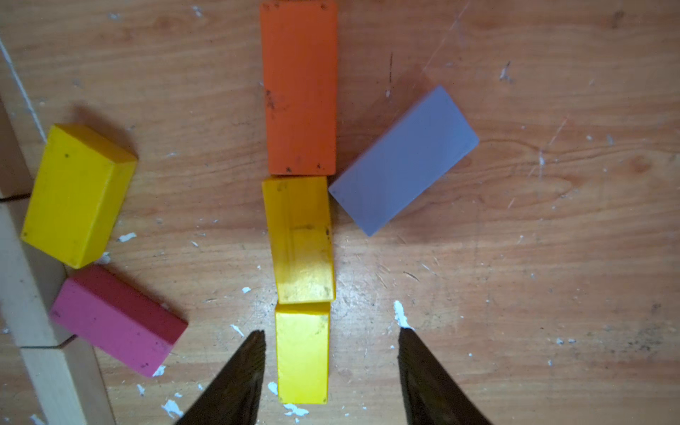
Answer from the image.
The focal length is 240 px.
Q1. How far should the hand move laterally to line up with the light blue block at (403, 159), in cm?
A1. 2.9 centimetres right

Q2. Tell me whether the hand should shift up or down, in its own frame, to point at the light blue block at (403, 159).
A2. up

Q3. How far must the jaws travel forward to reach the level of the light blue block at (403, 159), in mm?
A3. 36 millimetres

